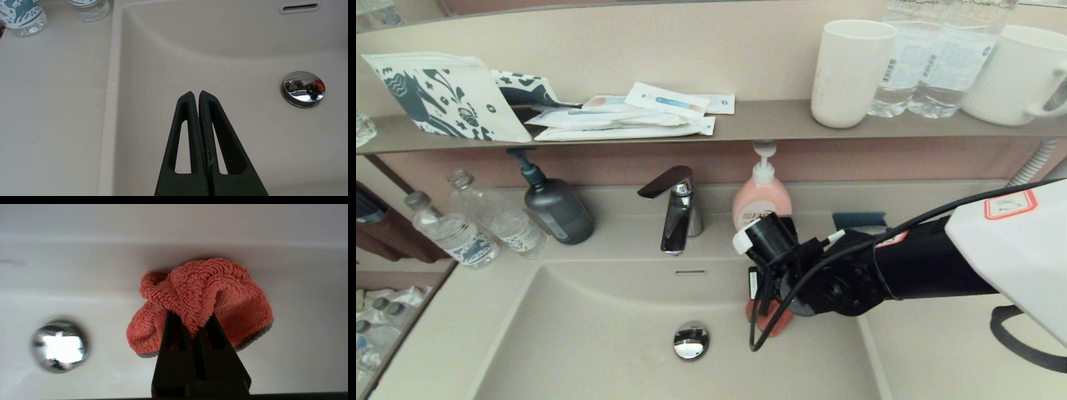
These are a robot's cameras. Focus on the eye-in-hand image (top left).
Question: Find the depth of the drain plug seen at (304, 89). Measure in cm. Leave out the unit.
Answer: 33.5

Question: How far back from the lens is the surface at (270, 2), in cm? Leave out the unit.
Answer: 33.1

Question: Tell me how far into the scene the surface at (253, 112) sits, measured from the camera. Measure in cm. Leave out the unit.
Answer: 33.6

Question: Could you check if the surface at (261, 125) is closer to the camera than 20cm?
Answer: No

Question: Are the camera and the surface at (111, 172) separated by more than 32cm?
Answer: No

